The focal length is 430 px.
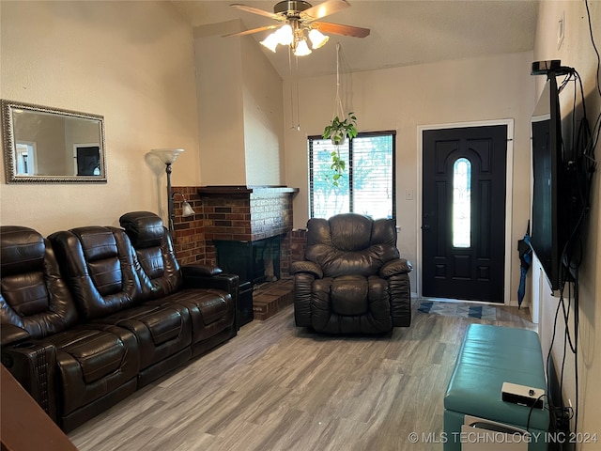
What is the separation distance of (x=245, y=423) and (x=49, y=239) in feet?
6.17

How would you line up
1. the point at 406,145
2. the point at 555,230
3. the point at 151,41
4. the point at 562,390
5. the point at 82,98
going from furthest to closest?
the point at 406,145, the point at 151,41, the point at 82,98, the point at 562,390, the point at 555,230

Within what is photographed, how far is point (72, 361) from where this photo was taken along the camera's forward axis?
237 cm

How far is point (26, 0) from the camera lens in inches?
120

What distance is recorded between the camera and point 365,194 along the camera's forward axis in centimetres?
521

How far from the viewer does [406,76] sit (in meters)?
4.89

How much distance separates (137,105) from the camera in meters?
4.01

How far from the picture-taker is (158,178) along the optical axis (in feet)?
14.0

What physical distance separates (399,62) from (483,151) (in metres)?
1.36

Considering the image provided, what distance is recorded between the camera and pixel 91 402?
2490 millimetres

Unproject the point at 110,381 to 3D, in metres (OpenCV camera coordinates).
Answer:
(-1.14, 0.93, 2.58)

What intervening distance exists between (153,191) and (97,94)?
3.30 ft

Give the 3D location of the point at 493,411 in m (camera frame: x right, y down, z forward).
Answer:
(0.84, 0.80, 1.87)

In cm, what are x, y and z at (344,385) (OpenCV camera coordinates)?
(30, 109, 295)

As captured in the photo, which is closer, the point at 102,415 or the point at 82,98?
the point at 102,415

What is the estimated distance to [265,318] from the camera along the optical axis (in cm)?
437

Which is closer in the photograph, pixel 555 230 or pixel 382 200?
pixel 555 230

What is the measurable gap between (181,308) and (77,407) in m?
0.97

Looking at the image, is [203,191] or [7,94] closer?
[7,94]

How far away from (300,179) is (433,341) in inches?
104

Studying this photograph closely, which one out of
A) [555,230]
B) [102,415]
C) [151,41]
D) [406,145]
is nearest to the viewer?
[555,230]

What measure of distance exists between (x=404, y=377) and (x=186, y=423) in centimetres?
149

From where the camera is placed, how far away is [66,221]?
3381mm
